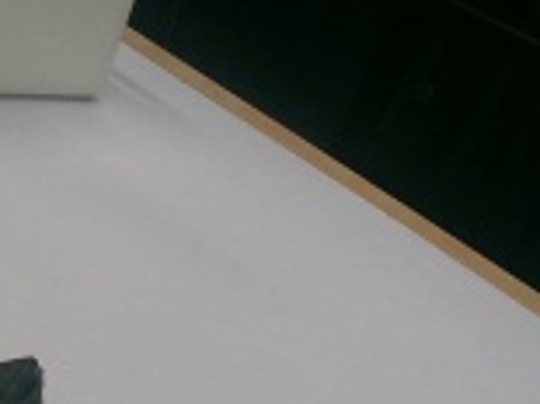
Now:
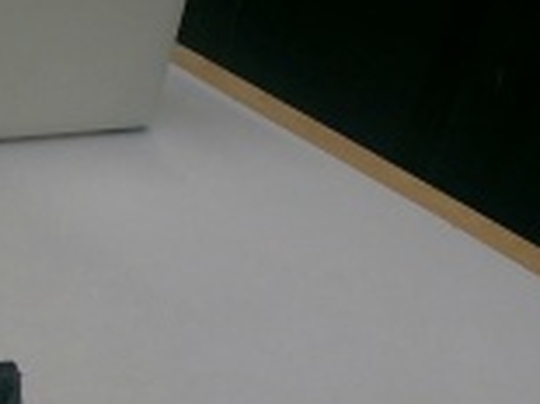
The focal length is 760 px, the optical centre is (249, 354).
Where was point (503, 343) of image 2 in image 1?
[437, 326]
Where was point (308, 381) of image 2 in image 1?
[256, 346]
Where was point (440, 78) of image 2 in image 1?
[373, 87]
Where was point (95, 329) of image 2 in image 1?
[49, 282]
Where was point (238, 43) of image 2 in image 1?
[178, 36]
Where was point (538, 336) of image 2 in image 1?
[468, 322]
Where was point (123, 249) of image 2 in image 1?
[76, 209]
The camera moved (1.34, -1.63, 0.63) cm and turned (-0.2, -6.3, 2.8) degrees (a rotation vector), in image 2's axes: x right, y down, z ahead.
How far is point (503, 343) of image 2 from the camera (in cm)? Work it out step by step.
Match in image 1: (437, 326)
Lens distortion: small
Without the rotation = (437, 326) rotated by (0.2, 6.3, -2.8) degrees = (527, 311)
Shift in y = 311 - 343 = -32 px
Pixels from centre = 311 - 354 = -43 px
Depth = (focal length * move down - pixels from centre * move ahead) / shift = (760 * (-1.63) - (-43) * 0.63) / (-32) = (-1238.8 - (-27.09)) / (-32) = -1211.71 / (-32) = 37.9 cm
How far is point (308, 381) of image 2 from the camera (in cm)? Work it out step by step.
Match in image 1: (256, 346)
Lens distortion: small
Without the rotation = (256, 346) rotated by (0.2, 6.3, -2.8) degrees = (339, 341)
Shift in y = 341 - 381 = -40 px
Pixels from centre = 341 - 354 = -13 px
Depth = (focal length * move down - pixels from centre * move ahead) / shift = (760 * (-1.63) - (-13) * 0.63) / (-40) = (-1238.8 - (-8.19)) / (-40) = -1230.61 / (-40) = 30.8 cm
